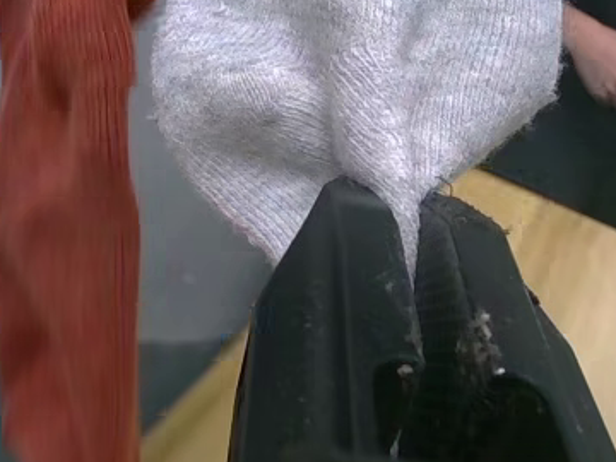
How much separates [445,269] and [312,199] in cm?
3.4

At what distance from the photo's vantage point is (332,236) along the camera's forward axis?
0.074 meters

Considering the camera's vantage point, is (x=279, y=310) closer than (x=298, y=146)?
Yes

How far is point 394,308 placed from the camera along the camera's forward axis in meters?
0.067

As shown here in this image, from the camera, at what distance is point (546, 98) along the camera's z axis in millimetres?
115

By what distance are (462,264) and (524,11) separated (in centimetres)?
5.5

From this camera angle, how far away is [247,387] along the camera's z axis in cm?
6.8

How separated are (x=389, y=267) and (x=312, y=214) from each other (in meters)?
0.014

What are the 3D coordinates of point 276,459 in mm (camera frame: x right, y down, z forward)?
(-3, 20, 61)

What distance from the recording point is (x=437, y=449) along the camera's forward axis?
0.070 metres

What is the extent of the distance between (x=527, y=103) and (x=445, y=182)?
0.079ft

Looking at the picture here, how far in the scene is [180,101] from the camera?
0.354 feet

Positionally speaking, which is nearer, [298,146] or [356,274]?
[356,274]

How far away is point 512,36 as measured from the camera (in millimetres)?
104

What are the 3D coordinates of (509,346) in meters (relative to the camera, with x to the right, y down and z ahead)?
(0.019, 0.011, 0.065)

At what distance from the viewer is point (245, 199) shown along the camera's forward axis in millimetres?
108

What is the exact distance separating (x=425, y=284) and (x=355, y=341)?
0.61 inches

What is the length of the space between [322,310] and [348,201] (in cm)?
1.7

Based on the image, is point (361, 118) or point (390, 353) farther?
point (361, 118)

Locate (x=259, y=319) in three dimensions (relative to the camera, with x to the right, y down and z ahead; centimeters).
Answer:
(-0.5, 0.9, 7.4)

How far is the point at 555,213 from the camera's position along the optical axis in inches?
20.69
